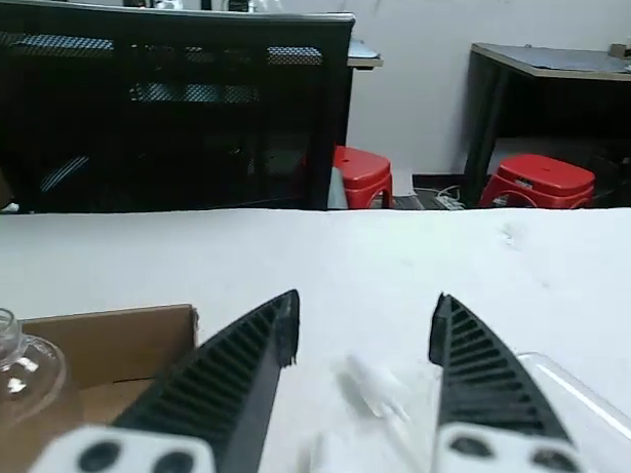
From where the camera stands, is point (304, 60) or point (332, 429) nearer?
point (332, 429)

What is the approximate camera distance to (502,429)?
0.255 feet

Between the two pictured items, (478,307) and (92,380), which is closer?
(92,380)

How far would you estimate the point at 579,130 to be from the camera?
2137 millimetres

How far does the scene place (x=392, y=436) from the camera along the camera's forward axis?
262 mm

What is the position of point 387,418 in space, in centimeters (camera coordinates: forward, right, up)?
(27.4, 4.2, -10.7)

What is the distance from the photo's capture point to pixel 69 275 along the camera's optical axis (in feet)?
1.248

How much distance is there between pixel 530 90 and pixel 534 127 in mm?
184

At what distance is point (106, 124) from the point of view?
0.622m

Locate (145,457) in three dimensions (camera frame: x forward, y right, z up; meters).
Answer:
(0.071, -0.026, -0.033)

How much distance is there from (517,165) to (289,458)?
1.684 meters

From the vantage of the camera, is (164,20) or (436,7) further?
(436,7)

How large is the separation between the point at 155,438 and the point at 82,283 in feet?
1.110

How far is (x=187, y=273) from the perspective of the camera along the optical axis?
15.33 inches

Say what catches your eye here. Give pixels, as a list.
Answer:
- black mesh chair [176,100]

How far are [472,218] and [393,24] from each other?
5.786 ft

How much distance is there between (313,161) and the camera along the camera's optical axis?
70.3 centimetres

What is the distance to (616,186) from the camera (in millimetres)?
2054
